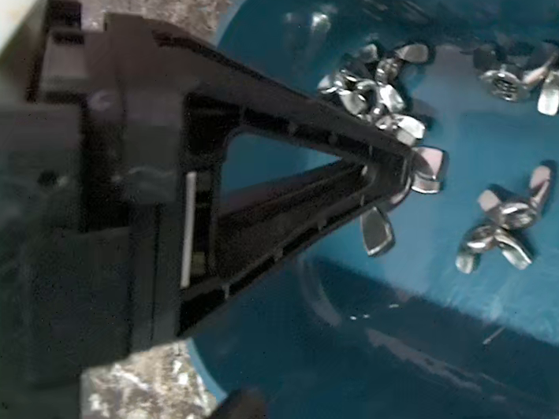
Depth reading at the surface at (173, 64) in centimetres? 12.1 cm.
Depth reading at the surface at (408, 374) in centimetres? 23.7 cm.
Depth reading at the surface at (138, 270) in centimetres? 11.5 cm.
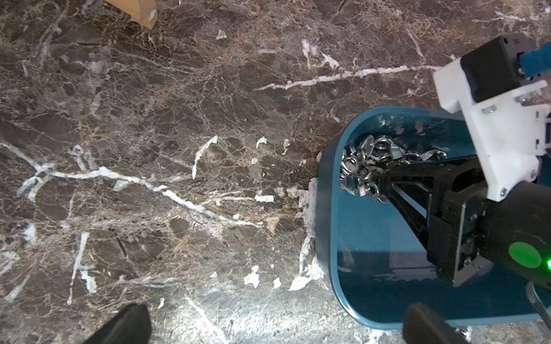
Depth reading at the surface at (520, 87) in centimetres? 15.4 cm.
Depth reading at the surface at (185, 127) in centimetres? 24.5 cm.
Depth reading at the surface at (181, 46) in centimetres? 24.5 cm.
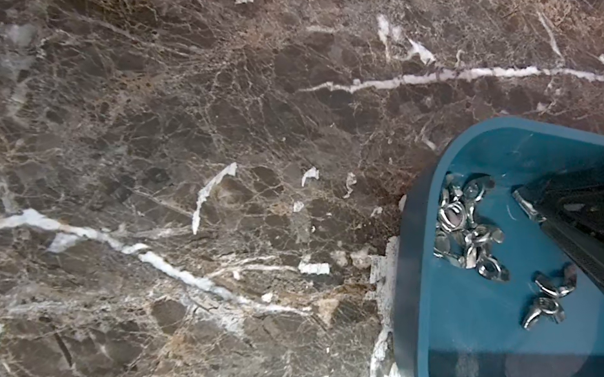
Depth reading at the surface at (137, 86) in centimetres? 25.1 cm.
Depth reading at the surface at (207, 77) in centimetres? 25.7 cm.
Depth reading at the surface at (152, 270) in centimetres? 23.9 cm.
